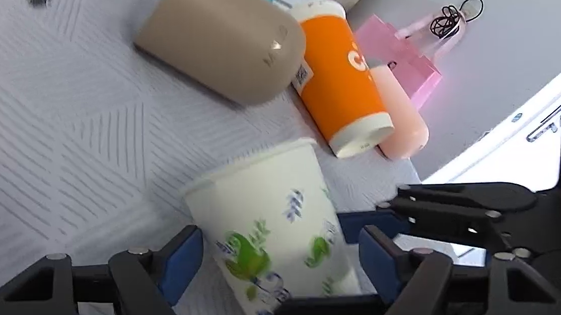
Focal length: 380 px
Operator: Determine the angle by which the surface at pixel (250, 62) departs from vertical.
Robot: 7 degrees
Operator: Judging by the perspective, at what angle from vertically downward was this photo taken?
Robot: 57 degrees
